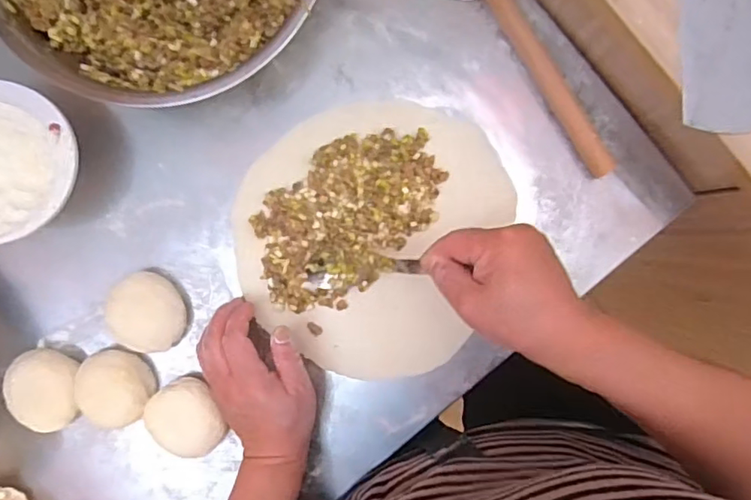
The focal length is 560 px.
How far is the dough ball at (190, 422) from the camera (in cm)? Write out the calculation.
Endpoints: (164, 386), (203, 457)
Real span: about 6.9 cm
Apparent span = sqrt((203 - 164)^2 + (457 - 386)^2) = 81 px
Distance = focal length * real span / apparent span = 560 * 6.9 / 81 = 47.7 cm
